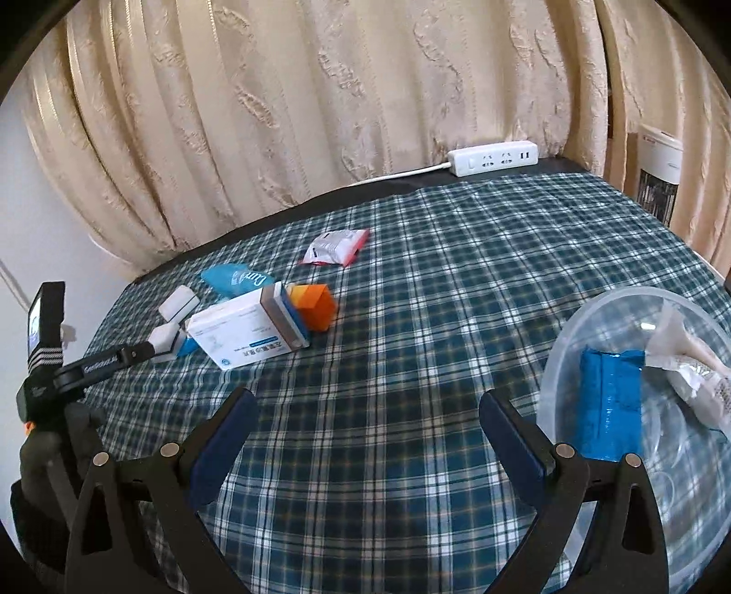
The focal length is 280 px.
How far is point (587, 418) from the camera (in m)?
0.116
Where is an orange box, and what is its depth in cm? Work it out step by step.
Location: (315, 306)
Opposite edges: (303, 284), (329, 328)
Span in pixels = sqrt((329 - 303)^2 + (328 - 284)^2) = 51 px
Real span ≈ 4.8 cm
Depth = focal length * real span / span in pixels = 280 * 4.8 / 51 = 26.4 cm
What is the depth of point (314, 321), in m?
0.253
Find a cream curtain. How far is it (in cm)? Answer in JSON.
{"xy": [320, 101], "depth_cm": 36.5}
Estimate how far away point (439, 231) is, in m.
0.327
